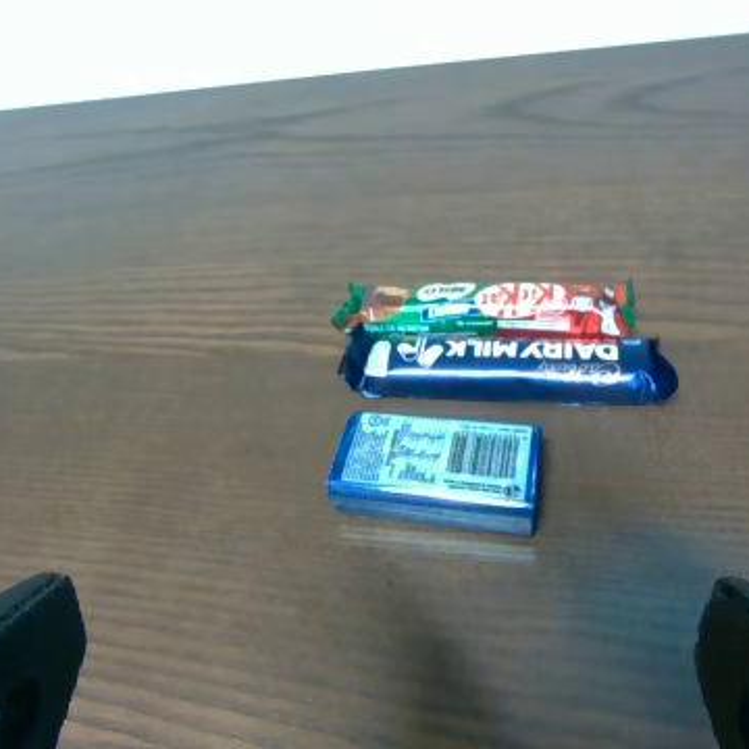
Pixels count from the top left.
Input: Suppose the KitKat bar located at (506, 311) gets bumped rightward in the photo. Does that move it toward the centre?
Output: No
Input: Cropping away the upper part of the picture bit by bit, which of the barcode packet located at (446, 471) or the KitKat bar located at (506, 311) is the last to remain?
Output: The barcode packet
Input: A caption banner slides in from one edge of the photo. From which edge, top or bottom, must it come to cover the barcode packet located at (446, 471) before the KitKat bar located at (506, 311)?
Output: Bottom
